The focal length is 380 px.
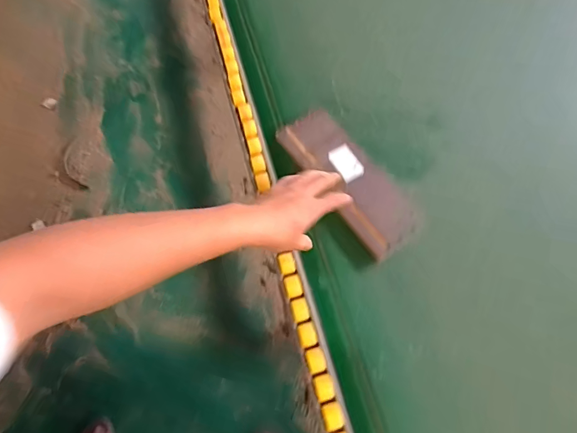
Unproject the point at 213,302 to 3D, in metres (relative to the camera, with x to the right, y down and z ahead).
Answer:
(-0.277, 0.317, 1.414)

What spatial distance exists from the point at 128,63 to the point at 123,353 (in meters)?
1.288

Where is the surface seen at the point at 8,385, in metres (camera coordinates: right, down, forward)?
(-0.866, 0.522, 1.186)

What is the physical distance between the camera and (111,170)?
1.632 meters

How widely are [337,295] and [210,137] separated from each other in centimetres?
120.6

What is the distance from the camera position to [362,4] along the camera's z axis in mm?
885

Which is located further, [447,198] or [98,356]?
[98,356]

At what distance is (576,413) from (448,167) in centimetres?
42.9

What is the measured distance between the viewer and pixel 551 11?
3.043 ft

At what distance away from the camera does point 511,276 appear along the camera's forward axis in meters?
0.667

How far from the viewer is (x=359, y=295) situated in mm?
610

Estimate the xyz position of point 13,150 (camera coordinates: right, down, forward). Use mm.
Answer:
(-1111, -266, 1547)

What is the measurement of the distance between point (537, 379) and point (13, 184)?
179.3 cm

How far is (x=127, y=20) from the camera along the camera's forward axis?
1.799 m

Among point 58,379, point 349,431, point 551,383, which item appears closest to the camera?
point 349,431

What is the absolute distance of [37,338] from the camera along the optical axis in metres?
1.276

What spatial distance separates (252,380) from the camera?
1345 mm

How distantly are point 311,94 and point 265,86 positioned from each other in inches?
3.69

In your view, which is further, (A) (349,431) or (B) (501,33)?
(B) (501,33)

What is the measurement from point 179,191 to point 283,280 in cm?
111.0

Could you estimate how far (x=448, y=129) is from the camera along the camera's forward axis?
0.756 metres

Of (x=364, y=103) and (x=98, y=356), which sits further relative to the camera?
(x=98, y=356)

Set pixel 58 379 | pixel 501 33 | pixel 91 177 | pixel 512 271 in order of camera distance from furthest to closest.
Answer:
pixel 91 177 → pixel 58 379 → pixel 501 33 → pixel 512 271
